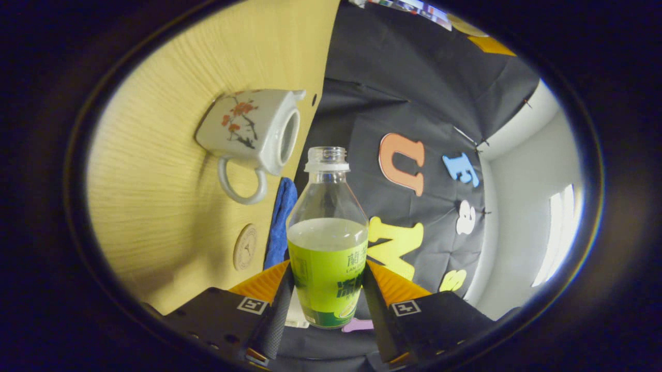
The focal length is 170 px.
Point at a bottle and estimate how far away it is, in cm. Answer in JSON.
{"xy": [327, 222], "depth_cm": 9.9}
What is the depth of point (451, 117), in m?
0.97
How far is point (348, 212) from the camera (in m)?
0.10
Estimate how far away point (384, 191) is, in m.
0.78
